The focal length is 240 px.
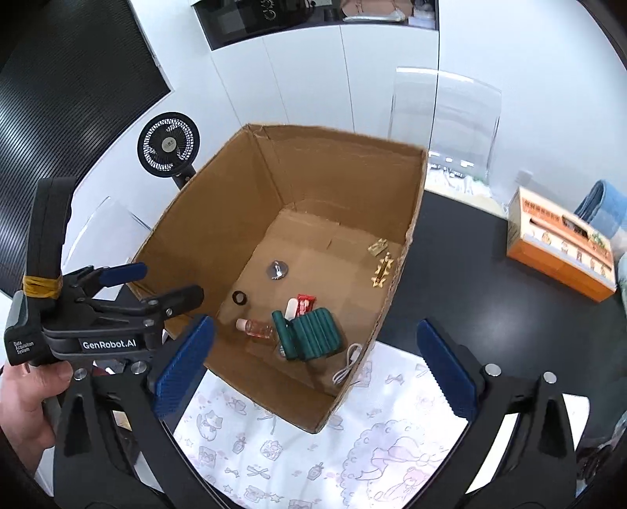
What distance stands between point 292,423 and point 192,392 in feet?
1.125

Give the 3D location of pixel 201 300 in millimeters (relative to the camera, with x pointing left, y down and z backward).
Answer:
(86, 39, -166)

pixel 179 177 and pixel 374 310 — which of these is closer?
pixel 374 310

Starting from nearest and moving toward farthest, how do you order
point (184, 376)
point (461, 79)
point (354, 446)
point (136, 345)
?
point (184, 376), point (136, 345), point (354, 446), point (461, 79)

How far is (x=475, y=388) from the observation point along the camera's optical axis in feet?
0.197

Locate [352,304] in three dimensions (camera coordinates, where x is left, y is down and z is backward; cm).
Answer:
(-6.0, 8.9, -37.2)

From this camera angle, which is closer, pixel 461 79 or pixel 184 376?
pixel 184 376

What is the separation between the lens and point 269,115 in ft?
4.471

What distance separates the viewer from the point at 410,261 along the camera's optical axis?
0.404 metres

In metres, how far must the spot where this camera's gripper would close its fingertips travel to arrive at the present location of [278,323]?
0.168

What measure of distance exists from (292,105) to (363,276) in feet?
4.053

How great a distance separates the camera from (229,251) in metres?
0.397

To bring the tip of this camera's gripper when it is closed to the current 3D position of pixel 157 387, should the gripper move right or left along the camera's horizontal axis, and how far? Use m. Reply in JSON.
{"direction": "left", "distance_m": 0.055}

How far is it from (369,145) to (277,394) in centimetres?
29.2

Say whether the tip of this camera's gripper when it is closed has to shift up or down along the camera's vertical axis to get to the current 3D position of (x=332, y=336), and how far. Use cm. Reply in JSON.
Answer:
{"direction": "down", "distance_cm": 8.3}

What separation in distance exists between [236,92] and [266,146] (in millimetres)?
1306

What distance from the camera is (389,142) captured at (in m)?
0.255

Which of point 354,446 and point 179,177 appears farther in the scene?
point 179,177

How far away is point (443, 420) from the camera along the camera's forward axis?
0.259m

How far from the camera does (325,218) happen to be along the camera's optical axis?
18.29 inches

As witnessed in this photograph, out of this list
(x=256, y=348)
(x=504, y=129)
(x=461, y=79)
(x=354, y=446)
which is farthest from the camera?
(x=504, y=129)

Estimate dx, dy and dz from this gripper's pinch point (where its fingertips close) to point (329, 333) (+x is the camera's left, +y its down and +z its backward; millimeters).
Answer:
(-19, 79, -187)

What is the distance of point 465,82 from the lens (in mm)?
635

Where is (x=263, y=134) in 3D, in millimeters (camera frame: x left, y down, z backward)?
(81, -178, -343)

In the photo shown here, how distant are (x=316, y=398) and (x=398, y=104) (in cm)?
97.8

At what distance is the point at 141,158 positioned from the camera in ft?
1.975

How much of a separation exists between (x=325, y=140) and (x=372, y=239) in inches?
7.80
